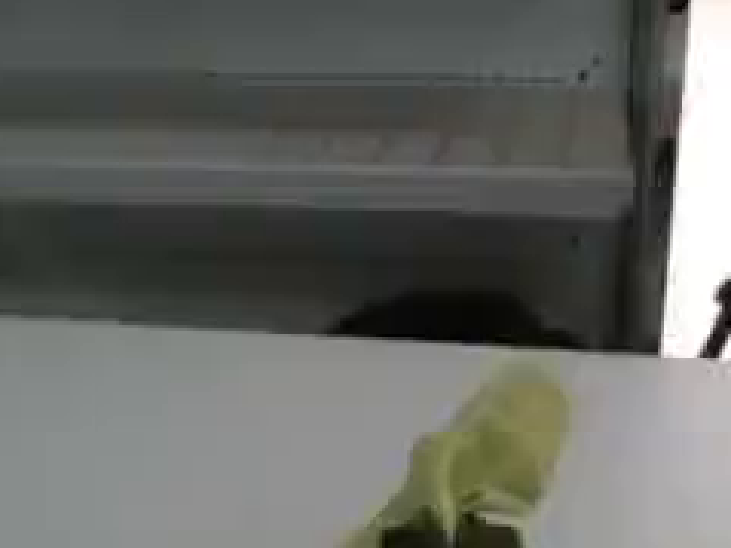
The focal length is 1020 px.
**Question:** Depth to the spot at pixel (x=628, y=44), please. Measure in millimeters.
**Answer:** 1177 mm

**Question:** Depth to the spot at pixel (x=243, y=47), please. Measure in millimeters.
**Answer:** 1283 mm

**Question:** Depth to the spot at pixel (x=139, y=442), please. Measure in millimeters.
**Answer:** 376 mm

